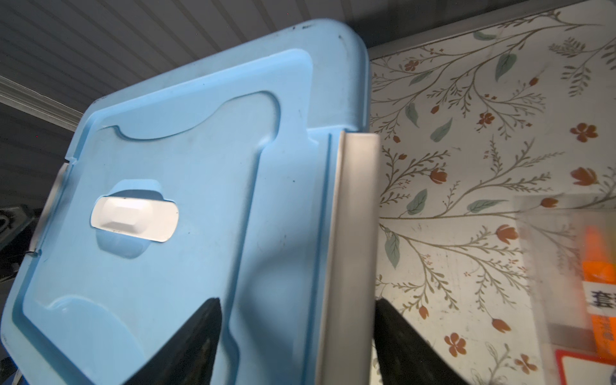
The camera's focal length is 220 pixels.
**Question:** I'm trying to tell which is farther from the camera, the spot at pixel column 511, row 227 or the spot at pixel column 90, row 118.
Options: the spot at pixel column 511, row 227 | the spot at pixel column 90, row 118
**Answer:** the spot at pixel column 90, row 118

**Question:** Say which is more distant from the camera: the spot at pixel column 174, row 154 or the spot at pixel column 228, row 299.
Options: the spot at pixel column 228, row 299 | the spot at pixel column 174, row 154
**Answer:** the spot at pixel column 174, row 154

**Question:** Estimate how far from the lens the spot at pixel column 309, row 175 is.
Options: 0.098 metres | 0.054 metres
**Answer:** 0.098 metres

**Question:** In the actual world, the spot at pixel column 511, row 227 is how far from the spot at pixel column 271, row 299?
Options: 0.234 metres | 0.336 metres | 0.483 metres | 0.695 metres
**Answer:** 0.234 metres

